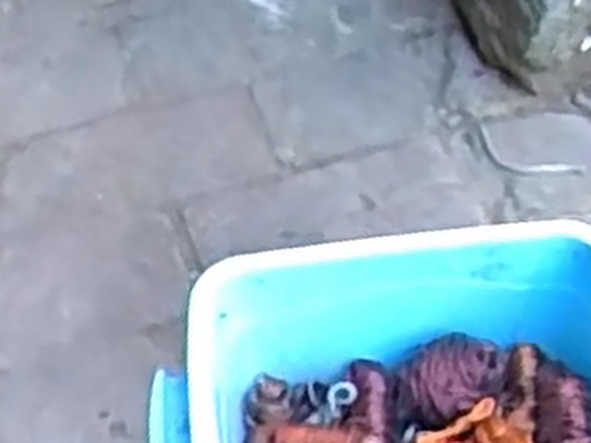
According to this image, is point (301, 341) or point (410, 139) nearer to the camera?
point (301, 341)

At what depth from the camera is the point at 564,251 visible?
0.714m

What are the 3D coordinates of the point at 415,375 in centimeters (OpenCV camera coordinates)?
(7.6, 9.7, 74.3)

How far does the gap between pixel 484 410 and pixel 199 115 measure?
1.334ft

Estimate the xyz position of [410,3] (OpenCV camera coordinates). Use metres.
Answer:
(0.104, -0.197, 1.060)

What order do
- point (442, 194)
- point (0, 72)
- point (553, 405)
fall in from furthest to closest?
point (0, 72) → point (442, 194) → point (553, 405)

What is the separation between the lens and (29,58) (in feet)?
3.550

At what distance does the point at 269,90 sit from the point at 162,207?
0.149m

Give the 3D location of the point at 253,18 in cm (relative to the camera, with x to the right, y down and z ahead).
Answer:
(-3.8, -18.6, 108.4)

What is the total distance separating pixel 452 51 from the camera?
102.9 cm

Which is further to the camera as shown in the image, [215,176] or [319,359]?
[215,176]

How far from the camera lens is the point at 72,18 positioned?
1.115 metres

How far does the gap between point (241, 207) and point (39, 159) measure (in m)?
0.175

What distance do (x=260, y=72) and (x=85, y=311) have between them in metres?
0.274

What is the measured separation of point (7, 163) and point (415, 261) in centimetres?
41.4

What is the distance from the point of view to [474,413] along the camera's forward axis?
0.714 metres

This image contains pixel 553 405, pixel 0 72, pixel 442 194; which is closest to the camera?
pixel 553 405

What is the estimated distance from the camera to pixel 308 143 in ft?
3.218

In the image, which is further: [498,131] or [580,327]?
[498,131]

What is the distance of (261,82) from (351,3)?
0.404 ft

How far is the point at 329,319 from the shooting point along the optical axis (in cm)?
73.0

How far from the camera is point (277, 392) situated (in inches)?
30.45

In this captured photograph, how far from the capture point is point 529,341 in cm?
75.3
